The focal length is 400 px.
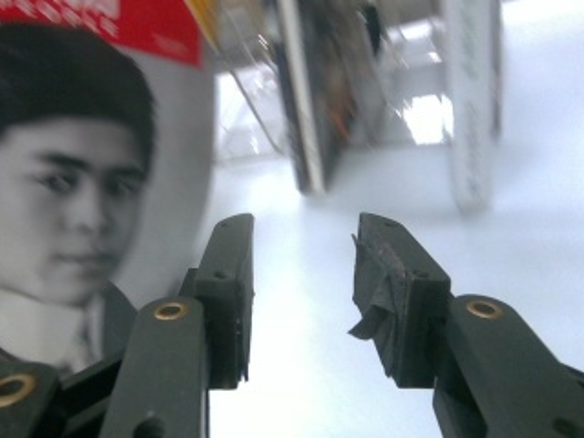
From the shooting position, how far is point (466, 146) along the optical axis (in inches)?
7.85

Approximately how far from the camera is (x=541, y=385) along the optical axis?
0.054m

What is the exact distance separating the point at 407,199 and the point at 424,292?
186 millimetres

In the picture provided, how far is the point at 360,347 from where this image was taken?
20.6 centimetres

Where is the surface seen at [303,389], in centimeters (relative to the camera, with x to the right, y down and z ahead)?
(0.6, 8.8, 20.4)

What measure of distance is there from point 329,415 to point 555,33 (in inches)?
11.66

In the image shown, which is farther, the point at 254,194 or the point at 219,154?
the point at 219,154

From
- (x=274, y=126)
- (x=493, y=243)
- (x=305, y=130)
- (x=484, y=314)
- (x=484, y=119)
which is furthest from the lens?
(x=274, y=126)

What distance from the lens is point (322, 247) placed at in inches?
10.04

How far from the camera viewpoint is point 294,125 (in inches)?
9.22

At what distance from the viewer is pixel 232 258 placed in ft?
0.266

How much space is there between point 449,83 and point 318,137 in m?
0.089

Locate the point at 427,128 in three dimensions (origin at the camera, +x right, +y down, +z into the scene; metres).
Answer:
(0.094, -0.063, 0.281)

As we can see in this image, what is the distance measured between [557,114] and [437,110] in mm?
72

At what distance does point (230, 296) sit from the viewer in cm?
7.3

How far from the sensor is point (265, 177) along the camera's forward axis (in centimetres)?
31.9

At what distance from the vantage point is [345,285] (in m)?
0.231

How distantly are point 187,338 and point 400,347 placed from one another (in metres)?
0.040

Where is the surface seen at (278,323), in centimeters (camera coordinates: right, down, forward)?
(-0.8, 6.2, 23.3)

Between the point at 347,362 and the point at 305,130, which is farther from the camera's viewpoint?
the point at 305,130

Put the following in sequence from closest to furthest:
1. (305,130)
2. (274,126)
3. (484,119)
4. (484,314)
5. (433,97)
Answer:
(484,314) → (484,119) → (305,130) → (433,97) → (274,126)

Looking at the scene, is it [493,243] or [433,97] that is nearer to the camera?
[493,243]

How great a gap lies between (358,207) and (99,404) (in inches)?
8.55
